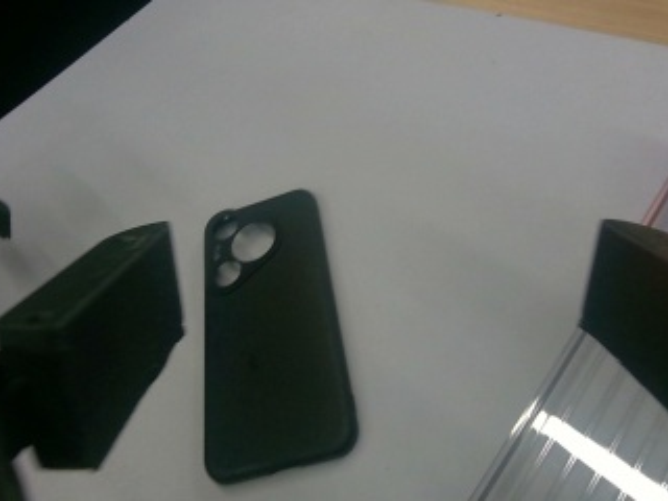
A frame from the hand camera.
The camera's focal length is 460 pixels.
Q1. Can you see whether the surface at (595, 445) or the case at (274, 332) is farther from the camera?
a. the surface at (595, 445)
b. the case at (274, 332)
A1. b.

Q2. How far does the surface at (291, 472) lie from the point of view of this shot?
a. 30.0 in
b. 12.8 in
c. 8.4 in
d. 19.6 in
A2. c.

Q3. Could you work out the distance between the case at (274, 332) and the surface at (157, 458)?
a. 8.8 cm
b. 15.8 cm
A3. a.

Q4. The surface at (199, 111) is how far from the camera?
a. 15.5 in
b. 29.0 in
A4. a.

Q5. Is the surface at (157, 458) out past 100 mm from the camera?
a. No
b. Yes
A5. b.

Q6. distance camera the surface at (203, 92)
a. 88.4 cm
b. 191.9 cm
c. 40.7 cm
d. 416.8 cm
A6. c.

